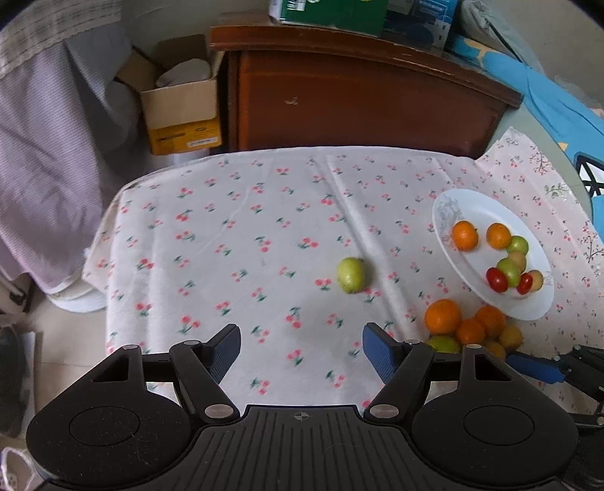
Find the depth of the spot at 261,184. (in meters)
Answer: 0.311m
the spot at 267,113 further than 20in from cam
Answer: no
